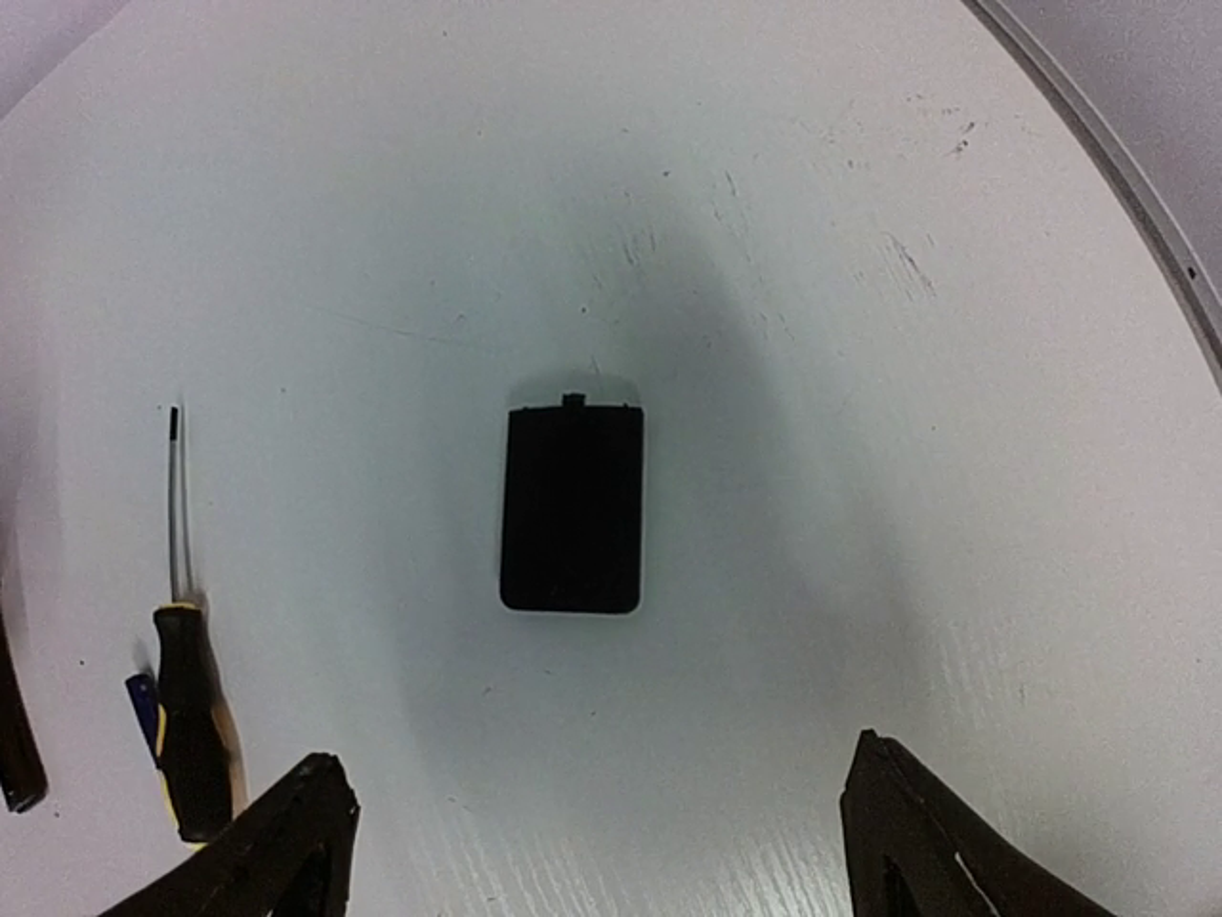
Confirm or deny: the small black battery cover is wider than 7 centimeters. No
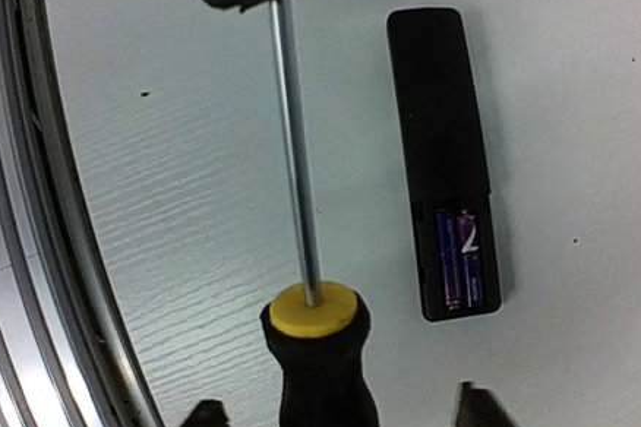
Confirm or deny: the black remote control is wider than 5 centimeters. No
